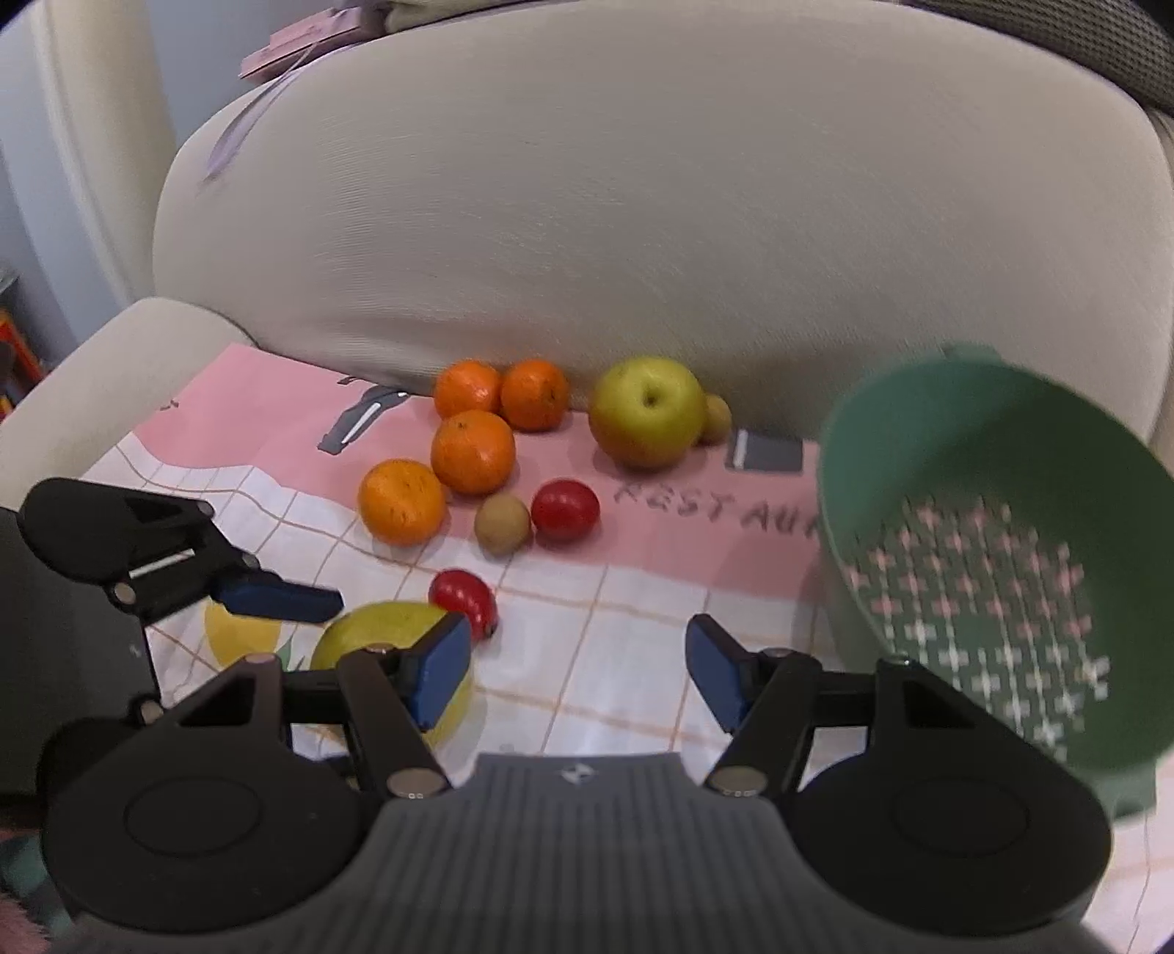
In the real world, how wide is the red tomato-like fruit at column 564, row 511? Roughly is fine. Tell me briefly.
Approximately 3cm.
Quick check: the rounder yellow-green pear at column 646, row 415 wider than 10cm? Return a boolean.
false
